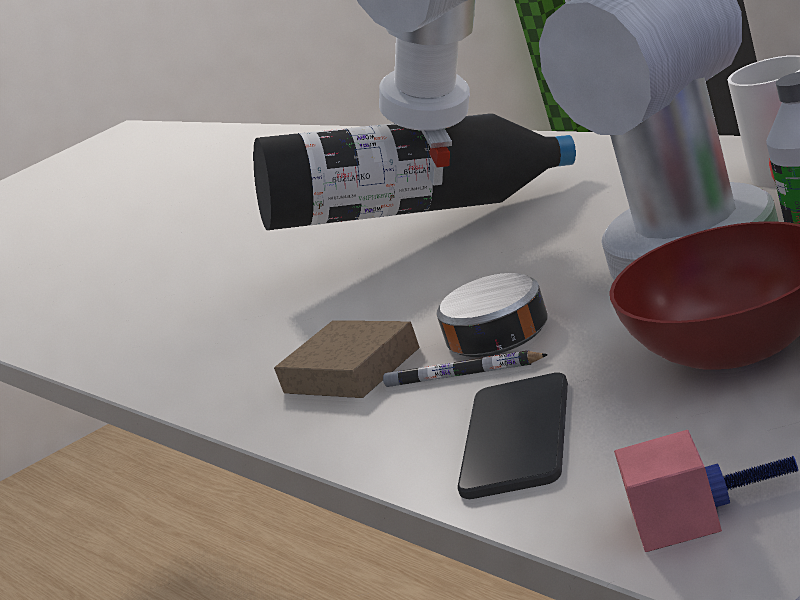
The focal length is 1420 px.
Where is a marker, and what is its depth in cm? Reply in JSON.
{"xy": [461, 368], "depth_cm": 109.0}
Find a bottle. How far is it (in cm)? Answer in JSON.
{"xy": [396, 170], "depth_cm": 132.7}
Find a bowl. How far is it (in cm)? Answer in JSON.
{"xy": [715, 289], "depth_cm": 104.8}
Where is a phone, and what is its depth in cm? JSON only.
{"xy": [515, 436], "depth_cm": 96.5}
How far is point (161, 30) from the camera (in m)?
3.413
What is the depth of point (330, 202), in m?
1.321
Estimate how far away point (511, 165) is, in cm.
135.6
